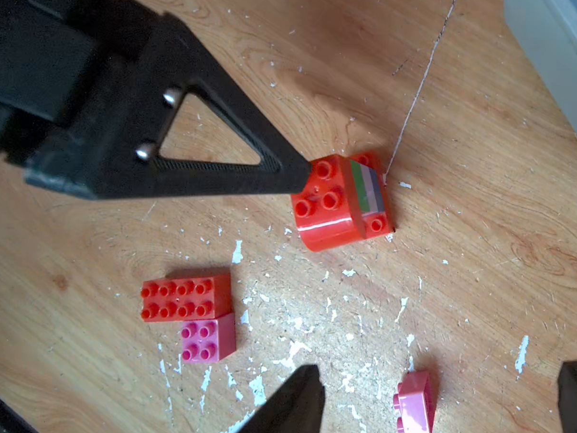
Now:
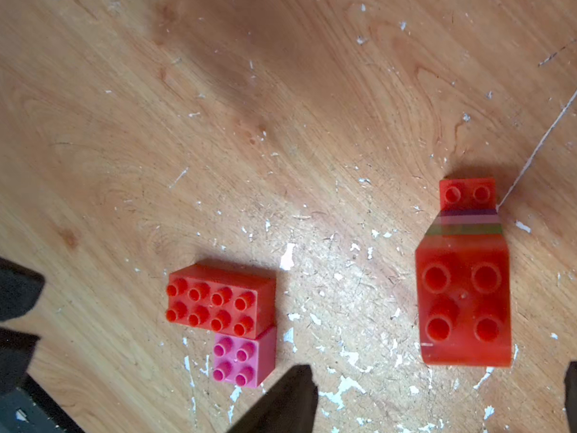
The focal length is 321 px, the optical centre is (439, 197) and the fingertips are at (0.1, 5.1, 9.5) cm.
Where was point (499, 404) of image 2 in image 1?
[417, 330]
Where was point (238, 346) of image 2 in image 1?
[201, 326]
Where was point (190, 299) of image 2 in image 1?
[161, 297]
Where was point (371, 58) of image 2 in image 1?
[282, 94]
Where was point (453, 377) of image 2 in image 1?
[378, 317]
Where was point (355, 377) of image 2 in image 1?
[301, 339]
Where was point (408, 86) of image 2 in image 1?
[309, 107]
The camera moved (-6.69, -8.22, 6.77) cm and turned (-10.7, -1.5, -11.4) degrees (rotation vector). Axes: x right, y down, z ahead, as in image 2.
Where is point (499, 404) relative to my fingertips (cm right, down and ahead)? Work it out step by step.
Match in image 1: (417, 330)
Lens distortion: small
Without the rotation = (417, 330) rotated by (10.7, 1.5, 11.4) degrees = (408, 259)
Shift in y = 259 − 404 = -145 px
Pixels from centre = 259 − 197 = 62 px
Depth = (focal length × move down − pixels from centre × move ahead) / shift = (321 × (-8.22) − 62 × 6.77) / (-145) = (-2638.62 − 419.74) / (-145) = -3058.36 / (-145) = 21.1 cm
Right of the camera ≈ 3.9 cm
Down from the camera ≈ 12.7 cm
From the fingertips = (right, down, depth) − fingertips = (3.9, 12.7, 21.1) − (0.1, 5.1, 9.5) = (3.8, 7.6, 11.6) cm
Between the fingers? no
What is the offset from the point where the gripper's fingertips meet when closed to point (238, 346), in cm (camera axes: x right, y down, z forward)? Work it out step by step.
Match in image 1: (201, 326)
Lens distortion: small
Without the rotation = (201, 326) rotated by (10.7, 1.5, 11.4) degrees = (209, 214)
Shift in y = 214 − 346 = -132 px
Pixels from centre = 214 − 197 = 17 px
Depth = (focal length × move down − pixels from centre × move ahead) / shift = (321 × (-8.22) − 17 × 6.77) / (-132) = (-2638.62 − 115.09) / (-132) = -2753.71 / (-132) = 20.9 cm
Right of the camera ≈ -13.1 cm
Down from the camera ≈ 9.1 cm
From the fingertips = (right, down, depth) − fingertips = (-13.1, 9.1, 20.9) − (0.1, 5.1, 9.5) = (-13.2, 4.0, 11.4) cm
Between the fingers? no
